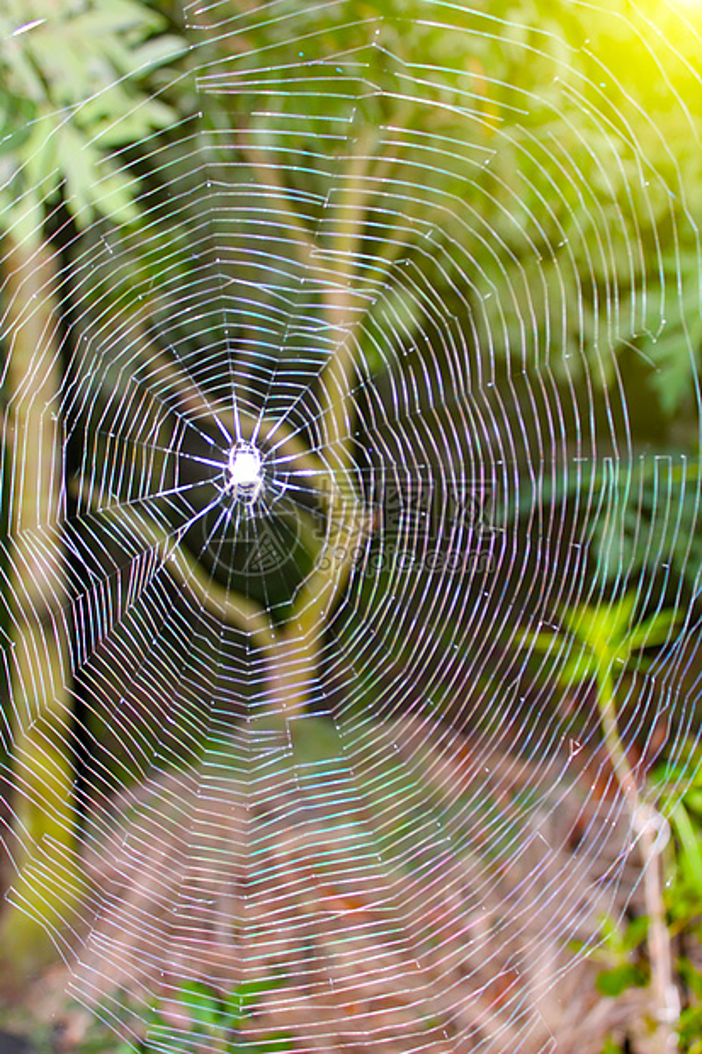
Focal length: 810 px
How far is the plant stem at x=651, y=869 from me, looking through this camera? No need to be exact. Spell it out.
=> three hundred ninety-six millimetres
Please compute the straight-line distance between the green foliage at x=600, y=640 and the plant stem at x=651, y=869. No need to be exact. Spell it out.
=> one hundred thirteen millimetres
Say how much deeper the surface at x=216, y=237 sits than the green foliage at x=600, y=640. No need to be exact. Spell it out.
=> seventy-six millimetres
